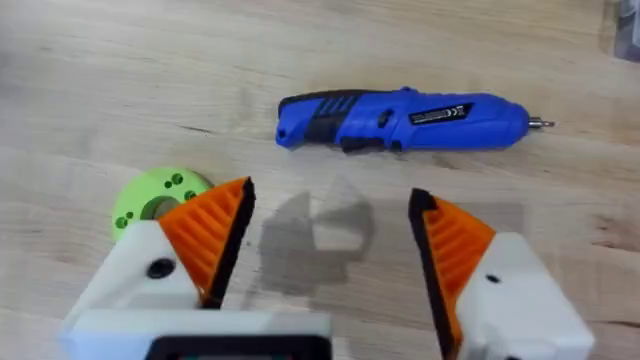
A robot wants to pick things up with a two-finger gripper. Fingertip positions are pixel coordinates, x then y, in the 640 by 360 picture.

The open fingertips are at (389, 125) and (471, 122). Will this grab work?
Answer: No

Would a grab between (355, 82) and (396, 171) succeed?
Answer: Yes

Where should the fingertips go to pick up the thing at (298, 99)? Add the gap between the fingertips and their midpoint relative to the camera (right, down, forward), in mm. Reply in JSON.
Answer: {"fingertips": [[392, 82], [396, 166]], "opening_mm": 75, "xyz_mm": [60, -44, 313]}

